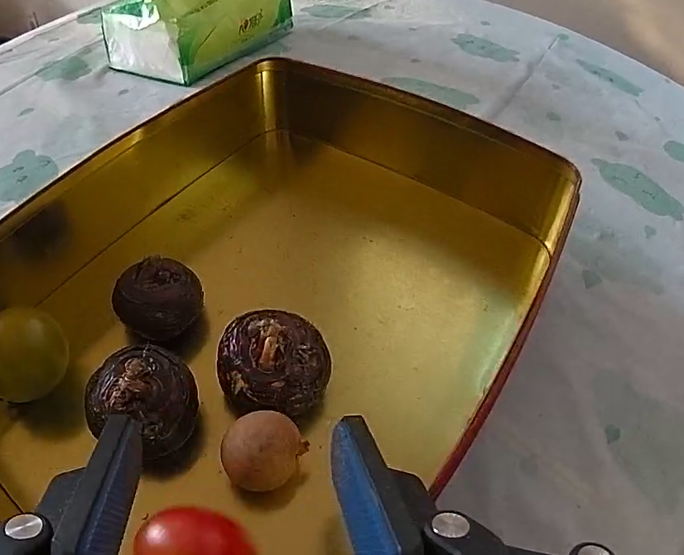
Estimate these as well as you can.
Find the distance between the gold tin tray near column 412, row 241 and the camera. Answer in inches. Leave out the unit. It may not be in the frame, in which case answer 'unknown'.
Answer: 9.2
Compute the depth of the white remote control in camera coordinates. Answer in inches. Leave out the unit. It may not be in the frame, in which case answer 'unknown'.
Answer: unknown
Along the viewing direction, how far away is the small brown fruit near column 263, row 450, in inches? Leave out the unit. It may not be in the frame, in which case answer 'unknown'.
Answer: 5.6
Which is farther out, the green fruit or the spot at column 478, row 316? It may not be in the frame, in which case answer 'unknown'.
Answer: spot at column 478, row 316
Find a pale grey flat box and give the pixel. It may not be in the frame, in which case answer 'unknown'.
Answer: unknown
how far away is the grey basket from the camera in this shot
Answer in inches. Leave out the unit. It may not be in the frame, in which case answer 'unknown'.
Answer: unknown
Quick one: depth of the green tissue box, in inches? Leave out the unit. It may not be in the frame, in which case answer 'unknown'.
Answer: 12.3
